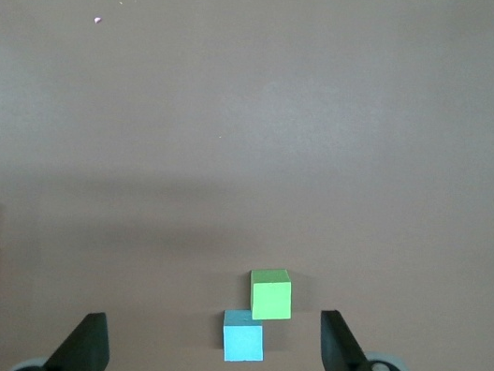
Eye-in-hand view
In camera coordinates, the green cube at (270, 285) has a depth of 55.7 cm.
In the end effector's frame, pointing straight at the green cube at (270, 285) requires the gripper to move down.
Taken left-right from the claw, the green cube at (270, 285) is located 6.4 cm right.
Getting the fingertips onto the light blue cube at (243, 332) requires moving 2.2 cm right, 21.7 cm down and 38.0 cm forward.
